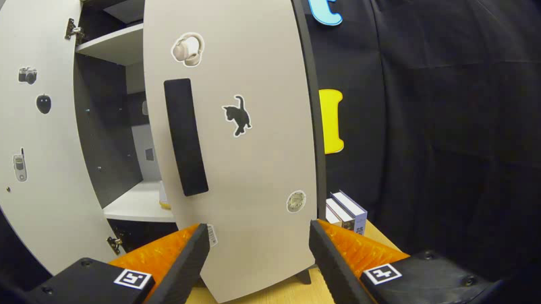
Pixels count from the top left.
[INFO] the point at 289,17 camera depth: 31 centimetres.
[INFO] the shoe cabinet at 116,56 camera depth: 42 centimetres.
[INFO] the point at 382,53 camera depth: 87 centimetres.
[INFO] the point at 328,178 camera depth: 94 centimetres.
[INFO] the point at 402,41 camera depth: 73 centimetres.
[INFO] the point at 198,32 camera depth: 24 centimetres.
